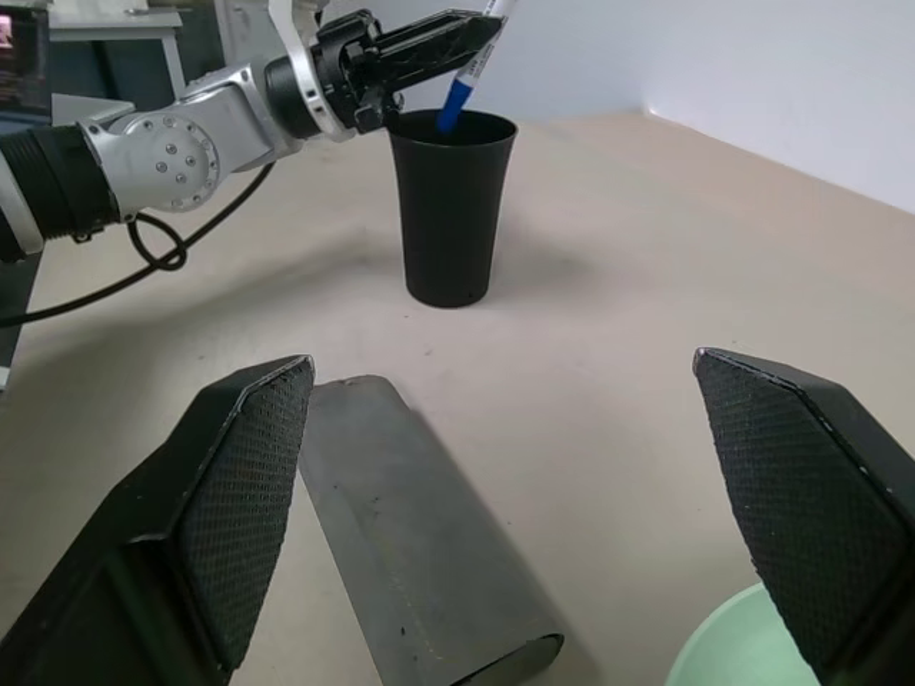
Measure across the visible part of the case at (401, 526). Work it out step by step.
Real size: about 6.0 cm
Edge pixels: (333, 557), (477, 493)
Size in the image = sqrt((477 - 333)^2 + (557 - 493)^2) = 158 px
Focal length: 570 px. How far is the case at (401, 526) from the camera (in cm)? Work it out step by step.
Depth = focal length * real size / size in the image = 570 * 6.0 / 158 = 21.6 cm
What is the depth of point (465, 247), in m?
0.353
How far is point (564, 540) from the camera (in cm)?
23.8
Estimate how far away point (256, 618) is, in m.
0.076
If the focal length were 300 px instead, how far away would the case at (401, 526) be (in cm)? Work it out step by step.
Depth = focal length * real size / size in the image = 300 * 6.0 / 158 = 11.4 cm
